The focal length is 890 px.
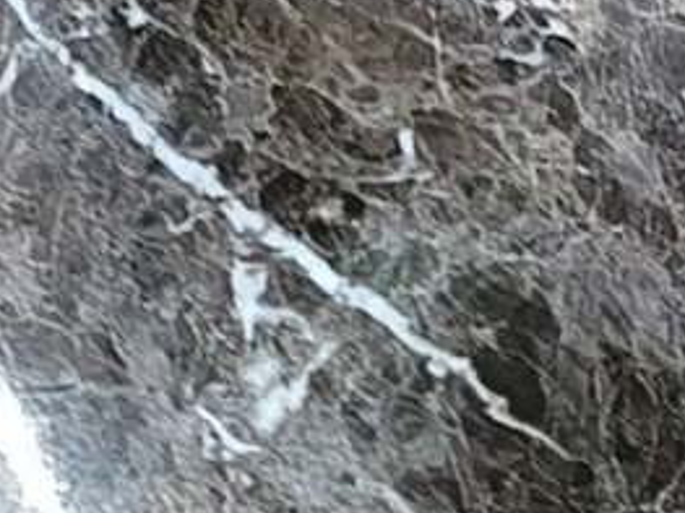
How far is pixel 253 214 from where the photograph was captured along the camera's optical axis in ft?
0.754

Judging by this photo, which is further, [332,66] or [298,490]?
[332,66]

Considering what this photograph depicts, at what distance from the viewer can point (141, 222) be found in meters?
0.234

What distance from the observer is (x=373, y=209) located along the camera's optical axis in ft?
0.736

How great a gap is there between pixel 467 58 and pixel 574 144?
38mm

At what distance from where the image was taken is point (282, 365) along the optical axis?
215 mm

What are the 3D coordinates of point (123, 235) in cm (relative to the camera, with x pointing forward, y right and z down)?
(23.4, -5.9, -0.5)

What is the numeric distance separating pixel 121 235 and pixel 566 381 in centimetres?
12.1

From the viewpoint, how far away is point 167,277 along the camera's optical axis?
0.749ft

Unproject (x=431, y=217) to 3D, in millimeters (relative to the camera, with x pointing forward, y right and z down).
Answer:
(221, 22, -10)

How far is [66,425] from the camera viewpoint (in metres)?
0.220

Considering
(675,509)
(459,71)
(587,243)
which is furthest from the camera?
(459,71)

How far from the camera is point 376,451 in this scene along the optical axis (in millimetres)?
205

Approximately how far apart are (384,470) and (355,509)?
0.011 metres

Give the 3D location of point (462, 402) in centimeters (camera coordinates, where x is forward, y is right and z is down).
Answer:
(20.5, 2.8, 3.4)

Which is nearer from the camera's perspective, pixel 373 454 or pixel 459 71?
pixel 373 454

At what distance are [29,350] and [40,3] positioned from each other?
0.371ft

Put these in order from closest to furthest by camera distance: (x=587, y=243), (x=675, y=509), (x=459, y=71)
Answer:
(x=675, y=509) < (x=587, y=243) < (x=459, y=71)

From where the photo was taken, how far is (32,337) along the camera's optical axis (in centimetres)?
22.9

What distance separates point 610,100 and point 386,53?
0.203 feet

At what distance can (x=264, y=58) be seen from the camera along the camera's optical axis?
0.244 metres

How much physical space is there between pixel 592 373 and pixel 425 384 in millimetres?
39
